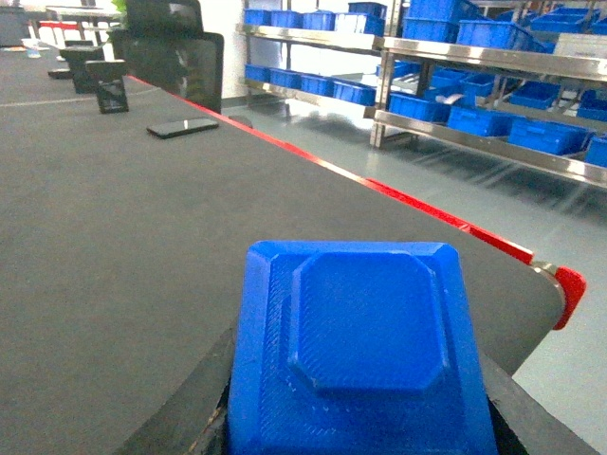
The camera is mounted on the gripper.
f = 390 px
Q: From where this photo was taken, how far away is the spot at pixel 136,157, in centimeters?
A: 79.8 centimeters
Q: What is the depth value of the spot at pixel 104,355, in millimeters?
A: 344 millimeters
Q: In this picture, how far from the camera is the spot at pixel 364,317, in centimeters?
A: 6.8 centimeters
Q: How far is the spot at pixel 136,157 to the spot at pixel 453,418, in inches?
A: 33.7 inches
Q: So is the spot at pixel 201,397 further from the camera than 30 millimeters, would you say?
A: yes
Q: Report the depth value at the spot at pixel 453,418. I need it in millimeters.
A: 63 millimeters
